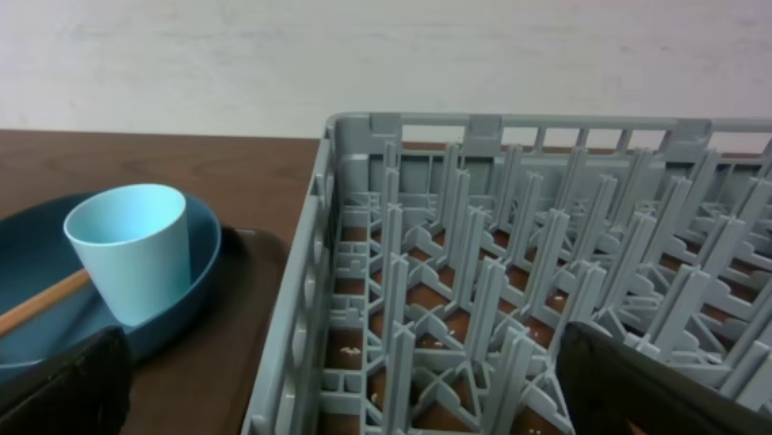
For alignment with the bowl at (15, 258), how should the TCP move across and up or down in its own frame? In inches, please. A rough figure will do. The sideways and vertical offset from the gripper's axis to the bowl at (15, 258) is 10 inches to the left and 4 inches down.
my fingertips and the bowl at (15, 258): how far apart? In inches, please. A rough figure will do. The bowl at (15, 258) lies roughly 14 inches from the fingertips.
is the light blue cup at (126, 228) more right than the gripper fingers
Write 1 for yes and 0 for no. 0
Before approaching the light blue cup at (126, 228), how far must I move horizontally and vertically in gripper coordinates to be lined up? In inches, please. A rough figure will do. The in-plane displacement from the gripper axis to the light blue cup at (126, 228) amounts to 6 inches to the left and 3 inches down.
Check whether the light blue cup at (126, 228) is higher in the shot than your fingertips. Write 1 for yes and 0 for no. 1.
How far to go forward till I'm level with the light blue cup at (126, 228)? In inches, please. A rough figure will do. Along the tool axis, the light blue cup at (126, 228) sits beyond the tool tip by 8 inches.
